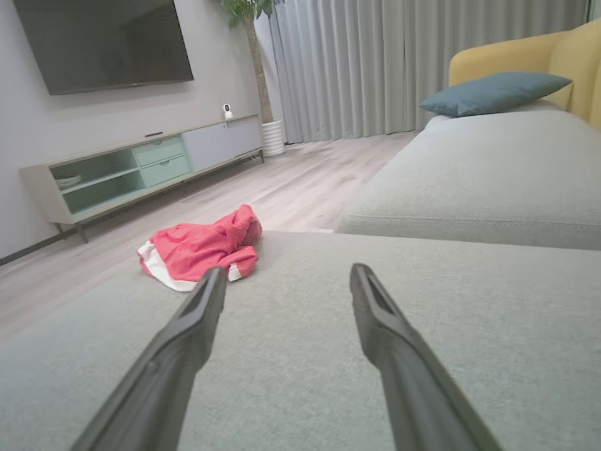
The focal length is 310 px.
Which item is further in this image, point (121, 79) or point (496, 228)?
point (121, 79)

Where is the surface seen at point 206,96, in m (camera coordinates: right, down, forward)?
(-0.910, -1.252, 3.048)

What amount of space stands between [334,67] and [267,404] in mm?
4004

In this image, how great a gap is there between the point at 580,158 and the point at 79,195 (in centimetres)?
231.6

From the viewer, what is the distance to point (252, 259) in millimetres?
373

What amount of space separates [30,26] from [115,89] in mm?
587

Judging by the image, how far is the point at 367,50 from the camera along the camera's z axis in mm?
3469

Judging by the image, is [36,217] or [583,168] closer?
[583,168]

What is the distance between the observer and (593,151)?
0.68 meters

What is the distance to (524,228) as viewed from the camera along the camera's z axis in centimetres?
48.3

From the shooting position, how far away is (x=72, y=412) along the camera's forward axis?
22.5 centimetres

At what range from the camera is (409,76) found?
339.1 cm

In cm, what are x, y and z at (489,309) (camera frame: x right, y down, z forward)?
(15.0, 6.7, 24.5)

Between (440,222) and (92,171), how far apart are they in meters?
2.15

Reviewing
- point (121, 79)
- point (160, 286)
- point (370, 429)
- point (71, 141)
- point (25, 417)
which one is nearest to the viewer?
point (370, 429)

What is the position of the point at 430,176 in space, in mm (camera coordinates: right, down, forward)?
(268, -99, 661)

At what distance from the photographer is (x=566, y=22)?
8.802 feet

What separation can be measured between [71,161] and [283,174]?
149.9cm

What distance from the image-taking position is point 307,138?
4170 mm

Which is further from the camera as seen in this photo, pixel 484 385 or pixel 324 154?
pixel 324 154

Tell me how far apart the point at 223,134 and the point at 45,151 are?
4.447 ft

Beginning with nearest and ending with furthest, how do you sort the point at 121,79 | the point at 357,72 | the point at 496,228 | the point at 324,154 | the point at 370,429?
the point at 370,429 < the point at 496,228 < the point at 121,79 < the point at 324,154 < the point at 357,72

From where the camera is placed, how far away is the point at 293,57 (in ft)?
12.60
